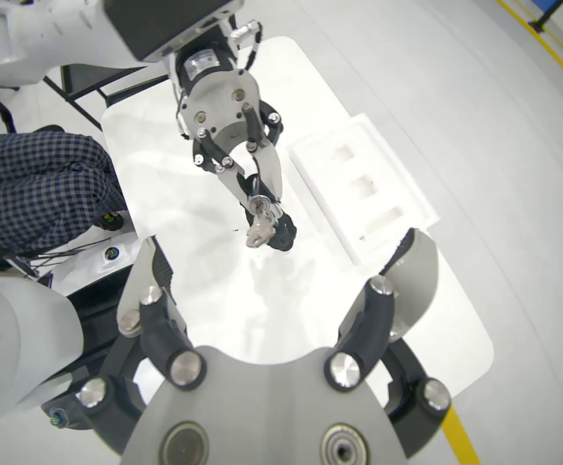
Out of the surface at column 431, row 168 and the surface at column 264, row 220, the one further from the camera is the surface at column 431, row 168.
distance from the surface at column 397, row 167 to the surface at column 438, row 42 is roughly 178.5 cm
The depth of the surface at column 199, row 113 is 19.3 cm.
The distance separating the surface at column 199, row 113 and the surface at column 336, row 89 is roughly 140.3 cm.
